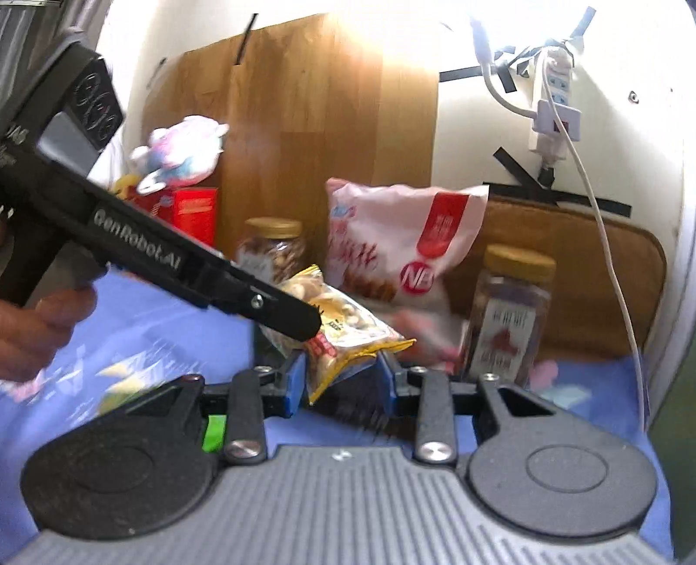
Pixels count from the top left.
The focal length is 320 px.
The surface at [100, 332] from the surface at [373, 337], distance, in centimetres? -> 40.5 cm
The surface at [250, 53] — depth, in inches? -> 20.5 in
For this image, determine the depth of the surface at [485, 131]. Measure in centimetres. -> 39.0 cm
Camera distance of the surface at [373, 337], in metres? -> 0.140 m
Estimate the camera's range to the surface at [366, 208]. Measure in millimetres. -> 429 mm
